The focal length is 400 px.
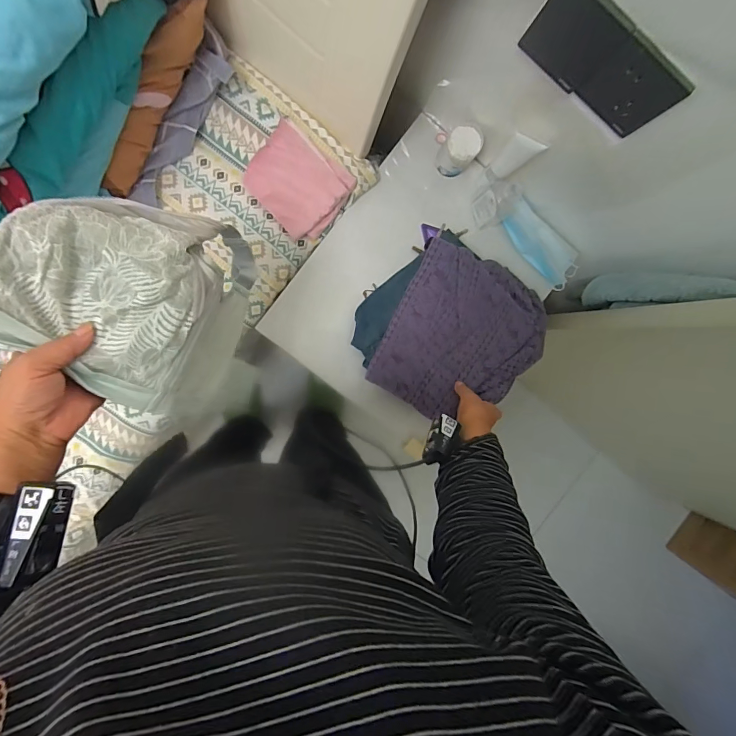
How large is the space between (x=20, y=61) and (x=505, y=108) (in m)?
0.575

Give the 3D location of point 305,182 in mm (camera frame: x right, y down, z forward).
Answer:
(-102, -298, 628)

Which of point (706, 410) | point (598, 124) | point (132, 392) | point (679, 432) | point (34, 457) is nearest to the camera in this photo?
point (34, 457)

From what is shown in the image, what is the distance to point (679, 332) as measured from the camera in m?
1.058

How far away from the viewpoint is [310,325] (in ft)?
2.278

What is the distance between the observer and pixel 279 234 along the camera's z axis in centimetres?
66.0

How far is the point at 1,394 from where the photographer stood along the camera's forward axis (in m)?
0.288

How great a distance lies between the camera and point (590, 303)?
70.8 cm

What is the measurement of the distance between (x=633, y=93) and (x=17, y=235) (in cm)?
60.6

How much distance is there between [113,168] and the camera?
0.573 meters

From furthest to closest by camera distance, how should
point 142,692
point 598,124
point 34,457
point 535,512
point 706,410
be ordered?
point 535,512
point 706,410
point 598,124
point 34,457
point 142,692

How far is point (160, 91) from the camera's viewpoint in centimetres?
55.6

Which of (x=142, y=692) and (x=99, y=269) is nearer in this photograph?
(x=142, y=692)

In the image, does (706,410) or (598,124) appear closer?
(598,124)

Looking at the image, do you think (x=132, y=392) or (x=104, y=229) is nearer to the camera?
(x=104, y=229)

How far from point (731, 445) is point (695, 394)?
0.155 m

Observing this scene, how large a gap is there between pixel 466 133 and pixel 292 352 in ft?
1.463

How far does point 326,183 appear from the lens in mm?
622

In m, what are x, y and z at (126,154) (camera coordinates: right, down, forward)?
(-0.366, -0.323, 0.581)

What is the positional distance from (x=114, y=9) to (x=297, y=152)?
264mm

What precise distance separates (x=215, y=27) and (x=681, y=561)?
2.065m

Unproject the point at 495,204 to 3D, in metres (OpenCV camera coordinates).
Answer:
(0.201, -0.262, 0.641)

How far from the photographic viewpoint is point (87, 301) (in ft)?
1.062
